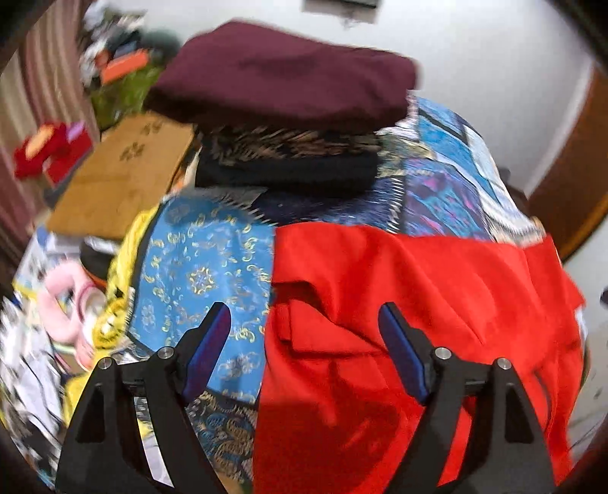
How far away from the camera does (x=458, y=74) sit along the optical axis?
935 mm

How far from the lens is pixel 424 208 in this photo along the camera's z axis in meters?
0.315

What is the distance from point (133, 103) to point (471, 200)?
1.531 metres

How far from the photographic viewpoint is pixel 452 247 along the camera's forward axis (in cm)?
25.4

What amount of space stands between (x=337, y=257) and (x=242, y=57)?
8.45 inches

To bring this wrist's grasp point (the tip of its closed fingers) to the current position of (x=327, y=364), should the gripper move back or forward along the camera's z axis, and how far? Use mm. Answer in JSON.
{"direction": "forward", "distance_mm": 60}

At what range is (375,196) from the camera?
349mm

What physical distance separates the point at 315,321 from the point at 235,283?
8.8cm

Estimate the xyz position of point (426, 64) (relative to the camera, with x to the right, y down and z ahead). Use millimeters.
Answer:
(753, -1118, 954)

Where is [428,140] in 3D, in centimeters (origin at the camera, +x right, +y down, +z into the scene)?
(34.4, -29.5, 53.6)

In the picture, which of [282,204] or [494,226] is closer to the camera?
[282,204]

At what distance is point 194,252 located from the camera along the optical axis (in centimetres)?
23.2

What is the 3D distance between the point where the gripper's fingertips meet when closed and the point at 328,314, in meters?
0.084

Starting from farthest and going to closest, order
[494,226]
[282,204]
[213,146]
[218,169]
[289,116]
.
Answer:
[494,226]
[282,204]
[218,169]
[213,146]
[289,116]

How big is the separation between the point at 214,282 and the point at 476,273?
30.7 centimetres

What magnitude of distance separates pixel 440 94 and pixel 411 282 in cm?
159.2

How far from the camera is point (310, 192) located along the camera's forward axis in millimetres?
323

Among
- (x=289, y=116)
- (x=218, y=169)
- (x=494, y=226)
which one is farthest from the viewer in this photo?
(x=494, y=226)

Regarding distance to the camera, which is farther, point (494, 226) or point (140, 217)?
point (494, 226)

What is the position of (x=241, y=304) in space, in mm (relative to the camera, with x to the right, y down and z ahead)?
(-62, 58, 219)

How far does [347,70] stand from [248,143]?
0.127m

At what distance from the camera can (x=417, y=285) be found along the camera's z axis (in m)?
0.185

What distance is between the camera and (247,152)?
231mm

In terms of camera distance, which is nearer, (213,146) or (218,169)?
(213,146)

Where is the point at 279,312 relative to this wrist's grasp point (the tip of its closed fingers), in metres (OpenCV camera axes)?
(-0.024, 0.029, 0.087)

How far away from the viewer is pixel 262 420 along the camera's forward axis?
0.531 feet

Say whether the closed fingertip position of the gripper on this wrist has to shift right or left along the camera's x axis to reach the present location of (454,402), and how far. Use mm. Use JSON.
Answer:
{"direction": "right", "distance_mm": 43}
